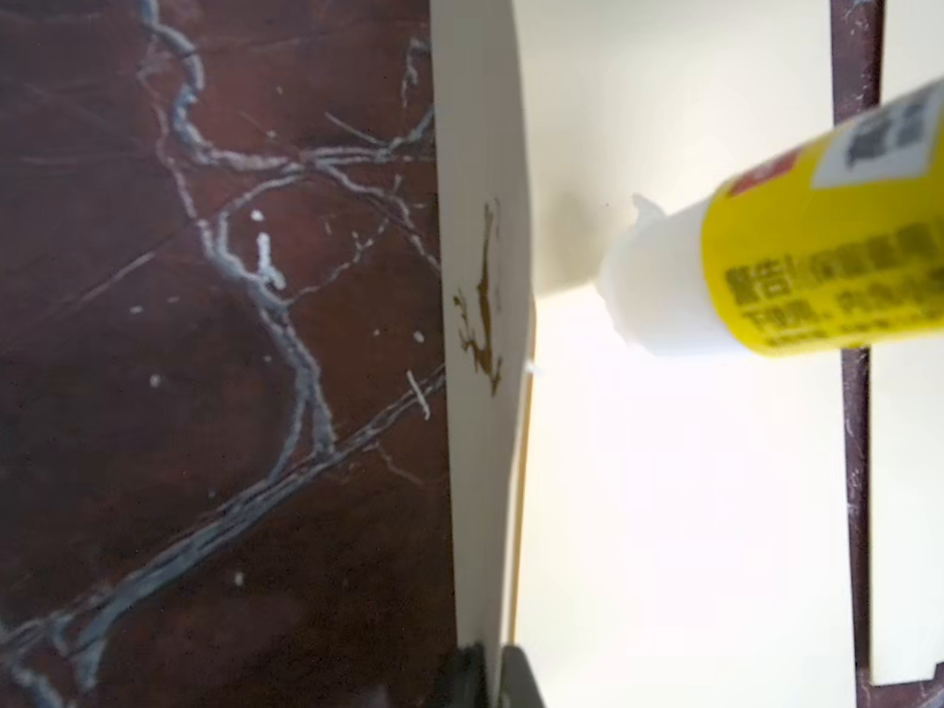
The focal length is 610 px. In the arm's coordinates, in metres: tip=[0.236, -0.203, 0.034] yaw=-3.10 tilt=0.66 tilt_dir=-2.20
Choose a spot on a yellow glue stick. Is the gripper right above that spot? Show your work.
Yellow glue stick: at (834, 240)
Spot straight below the gripper: (480, 672)
Gap right in the image ≈ 0.021 m
Gap up in the image ≈ 0.058 m
Image right, in the arm's axes = (cos(yaw), sin(yaw)) = (cos(-3.10), sin(-3.10)) = (-0.999, -0.042)
Image up, in the arm's axes = (-sin(yaw), cos(yaw)) = (0.042, -0.999)
Move = gap right × image right + gap up × image up = 0.021 × (-0.999, -0.042) + 0.058 × (0.042, -0.999) = (-0.019, -0.059) m
New position = tip + move = (0.236, -0.203) + (-0.019, -0.059) = (0.217, -0.262) m
Length of the move = √((-0.019)² + (-0.059)²) = 0.062 m
Lined up (within 0.02 m)? 0.062 ≥ 0.02, so no
